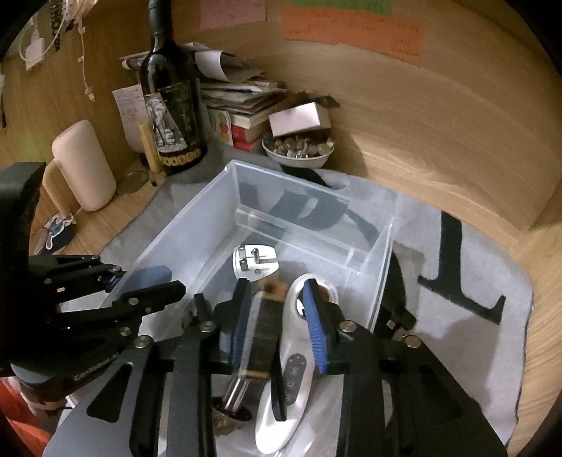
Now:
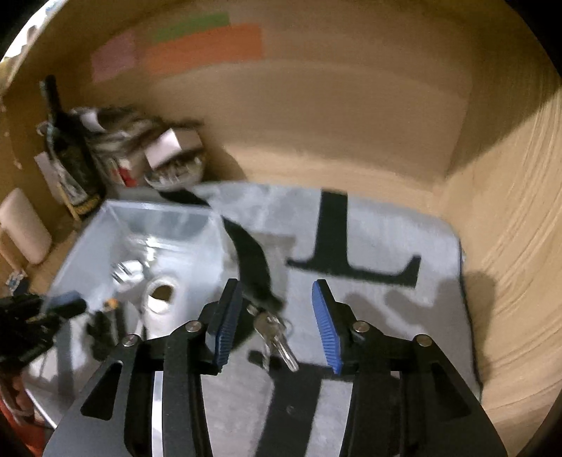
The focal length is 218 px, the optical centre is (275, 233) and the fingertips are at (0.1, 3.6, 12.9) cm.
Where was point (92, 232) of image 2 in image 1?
[205, 193]
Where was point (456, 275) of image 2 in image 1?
[525, 321]
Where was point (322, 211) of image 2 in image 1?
[443, 232]
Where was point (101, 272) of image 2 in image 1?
[198, 245]
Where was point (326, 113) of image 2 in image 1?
[462, 139]
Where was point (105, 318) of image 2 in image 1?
[209, 306]
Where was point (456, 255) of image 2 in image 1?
[528, 303]
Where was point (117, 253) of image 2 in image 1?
[223, 225]
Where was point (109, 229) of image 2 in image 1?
[223, 194]
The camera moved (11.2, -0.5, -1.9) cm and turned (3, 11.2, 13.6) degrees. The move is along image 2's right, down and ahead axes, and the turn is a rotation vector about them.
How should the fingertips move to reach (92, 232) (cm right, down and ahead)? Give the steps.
Same point in image 1: (205, 193)
Lens distortion: too large to triangulate
Depth by eye ≈ 18.6 cm
Right of the camera ≈ -21.1 cm
Down from the camera ≈ -0.1 cm
Offset = (right, down, depth) - fingertips = (-21.1, -0.1, 18.6) - (0.1, 3.6, 12.9) = (-21.2, -3.7, 5.7) cm
Between the fingers? no
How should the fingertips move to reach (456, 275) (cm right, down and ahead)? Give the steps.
Same point in image 1: (525, 321)
Lens distortion: too large to triangulate
Depth by eye ≈ 20.5 cm
Right of the camera ≈ 23.6 cm
Down from the camera ≈ 5.5 cm
Offset = (right, down, depth) - fingertips = (23.6, 5.5, 20.5) - (0.1, 3.6, 12.9) = (23.5, 1.9, 7.6) cm
Between the fingers? no
